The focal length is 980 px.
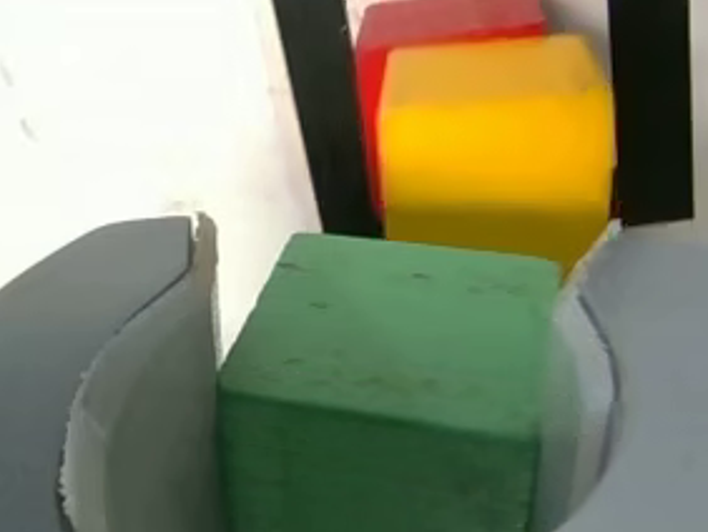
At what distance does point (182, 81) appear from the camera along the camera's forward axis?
0.263m

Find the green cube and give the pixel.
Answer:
[390, 420]

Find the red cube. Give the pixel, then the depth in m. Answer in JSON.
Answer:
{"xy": [440, 18], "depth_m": 0.226}

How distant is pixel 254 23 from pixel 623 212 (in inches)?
4.28

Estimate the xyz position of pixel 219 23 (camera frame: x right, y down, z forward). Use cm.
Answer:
(-3.5, -6.3, 25.5)

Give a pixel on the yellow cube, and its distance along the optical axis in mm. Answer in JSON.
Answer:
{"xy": [500, 146], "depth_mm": 185}

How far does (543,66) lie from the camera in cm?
19.6

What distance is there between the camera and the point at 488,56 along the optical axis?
0.204 m

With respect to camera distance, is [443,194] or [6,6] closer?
[443,194]

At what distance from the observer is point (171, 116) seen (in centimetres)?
26.8

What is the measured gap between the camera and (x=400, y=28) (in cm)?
22.3

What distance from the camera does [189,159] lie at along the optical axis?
0.273 meters

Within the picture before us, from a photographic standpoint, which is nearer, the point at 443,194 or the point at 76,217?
the point at 443,194

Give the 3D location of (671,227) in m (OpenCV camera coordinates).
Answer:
(0.082, -0.010, 0.272)

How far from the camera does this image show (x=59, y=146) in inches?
10.79

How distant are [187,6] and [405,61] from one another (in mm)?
76

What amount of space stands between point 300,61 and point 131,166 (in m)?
0.057

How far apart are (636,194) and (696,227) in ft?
0.061

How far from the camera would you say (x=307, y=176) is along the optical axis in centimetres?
27.3
